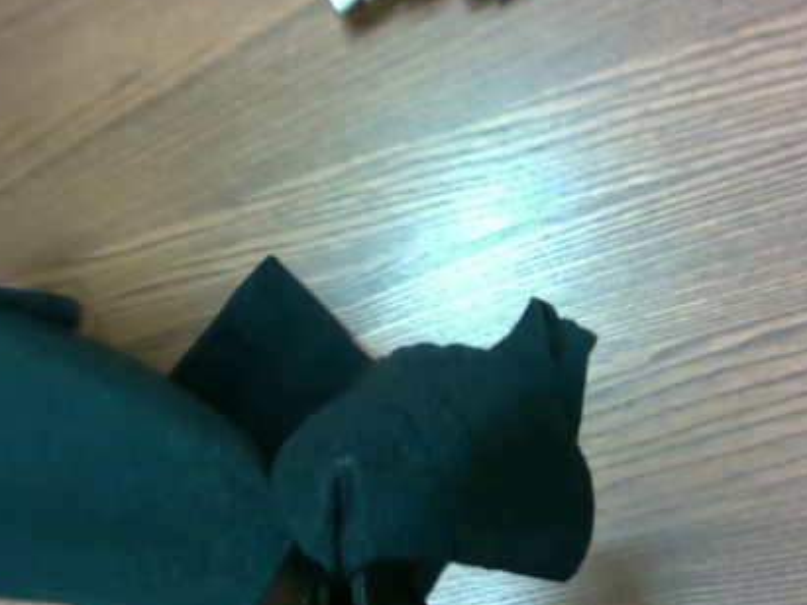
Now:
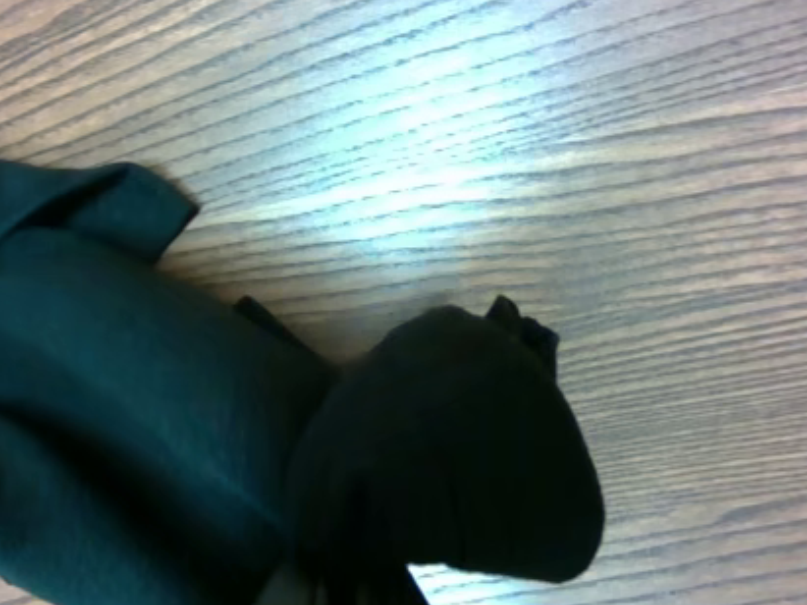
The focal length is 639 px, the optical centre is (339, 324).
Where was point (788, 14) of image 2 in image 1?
[628, 18]
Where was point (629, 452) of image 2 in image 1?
[574, 315]
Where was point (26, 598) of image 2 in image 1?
hidden
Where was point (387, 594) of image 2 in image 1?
on the gripper
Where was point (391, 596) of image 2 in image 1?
on the gripper
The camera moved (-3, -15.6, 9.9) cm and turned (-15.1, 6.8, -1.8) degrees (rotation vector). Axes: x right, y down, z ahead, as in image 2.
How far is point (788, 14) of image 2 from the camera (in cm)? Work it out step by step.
Match in image 1: (628, 18)
Lens distortion: small
Corrected for the turn = (628, 18) rotated by (15.1, -6.8, 1.8) degrees = (596, -191)
Parallax in y = -191 - 14 = -205 px
Pixels from centre = -191 - 324 = -515 px
Depth = (focal length * move down - pixels from centre * move ahead) / parallax = (639 * (-15.6) - (-515) * 9.9) / (-205) = (-9968.4 - (-5098.5)) / (-205) = -4869.9 / (-205) = 23.8 cm
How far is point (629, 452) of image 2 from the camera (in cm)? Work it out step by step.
Match in image 1: (574, 315)
Lens distortion: small
Corrected for the turn = (574, 315) rotated by (15.1, -6.8, 1.8) degrees = (501, 152)
Parallax in y = 152 - 452 = -300 px
Pixels from centre = 152 - 324 = -172 px
Depth = (focal length * move down - pixels from centre * move ahead) / parallax = (639 * (-15.6) - (-172) * 9.9) / (-300) = (-9968.4 - (-1702.8)) / (-300) = -8265.6 / (-300) = 27.6 cm
